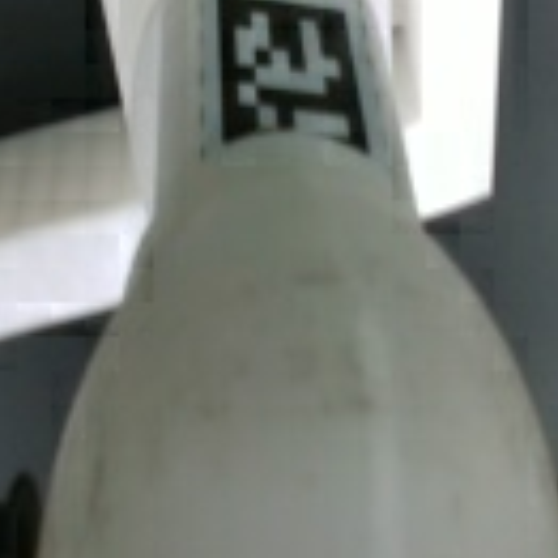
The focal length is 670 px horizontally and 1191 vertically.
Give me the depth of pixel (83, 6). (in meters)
0.198
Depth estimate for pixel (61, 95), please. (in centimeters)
20.9
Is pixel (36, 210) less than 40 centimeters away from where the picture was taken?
Yes.
